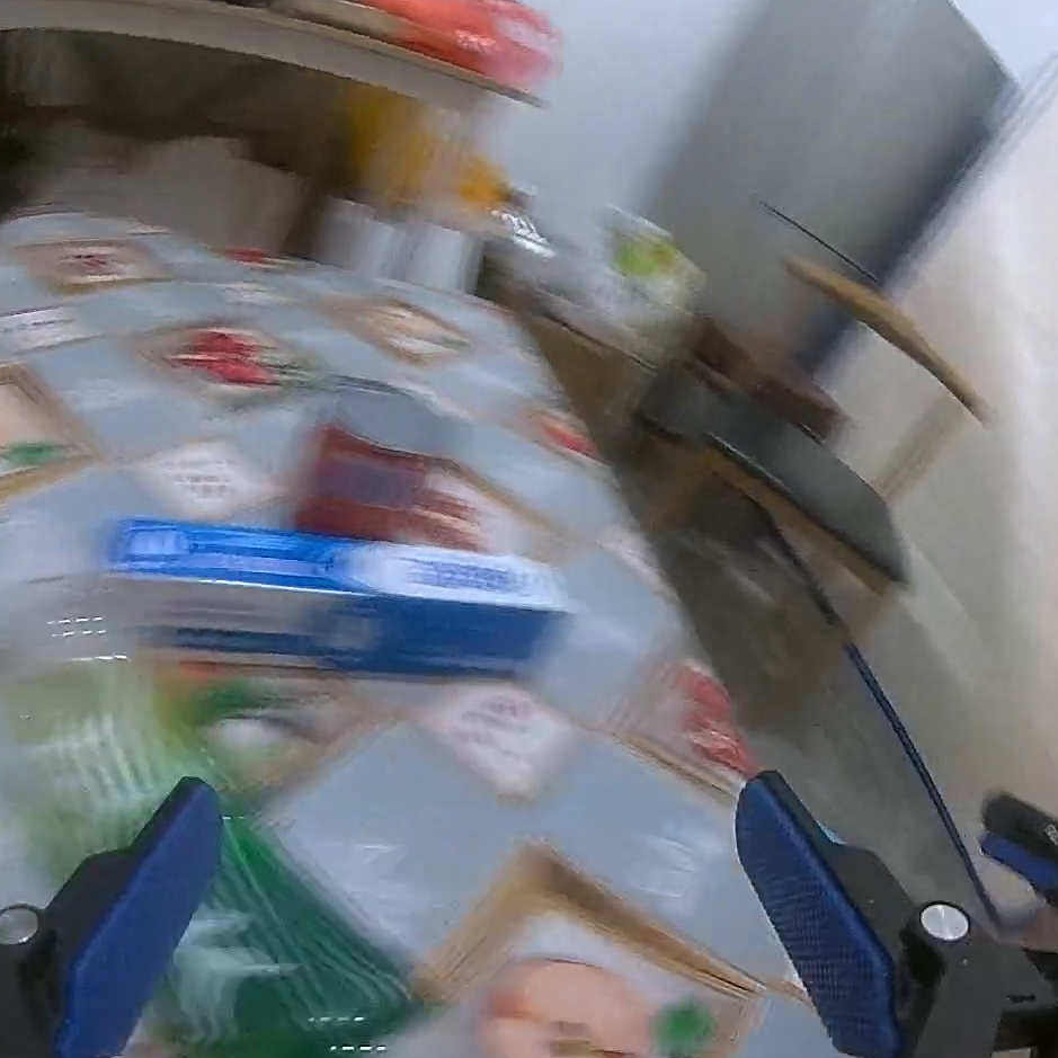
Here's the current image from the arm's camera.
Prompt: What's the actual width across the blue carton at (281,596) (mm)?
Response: It's about 56 mm across.

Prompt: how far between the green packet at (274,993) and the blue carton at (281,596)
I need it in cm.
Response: About 14.9 cm, straight-line.

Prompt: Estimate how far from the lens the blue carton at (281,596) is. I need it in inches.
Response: 10.5 in.

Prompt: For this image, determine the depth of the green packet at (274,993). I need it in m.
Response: It's roughly 0.194 m from the lens.

